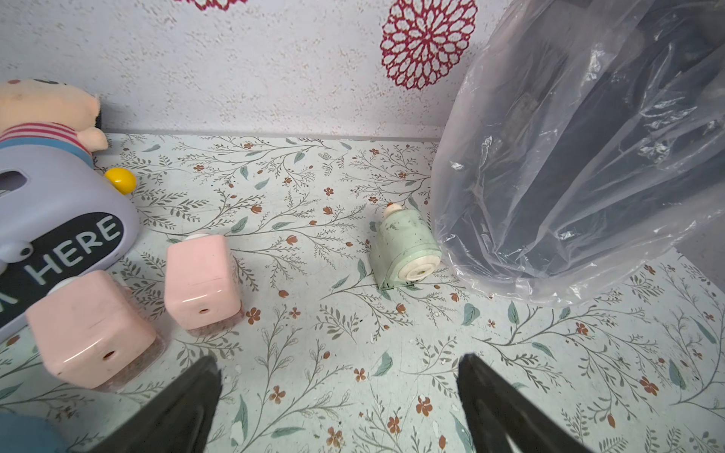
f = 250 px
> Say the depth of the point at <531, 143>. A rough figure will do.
22 centimeters
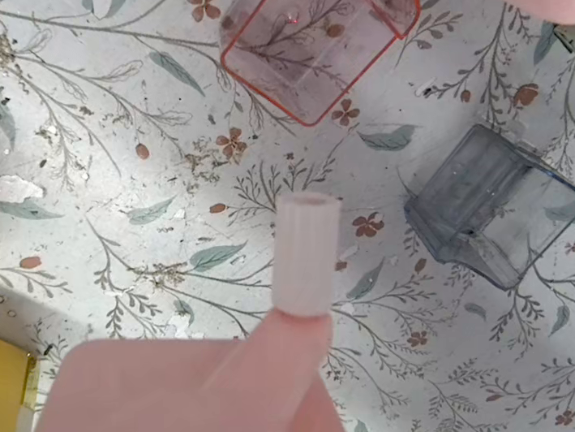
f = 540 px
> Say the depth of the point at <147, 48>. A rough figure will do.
22 centimeters
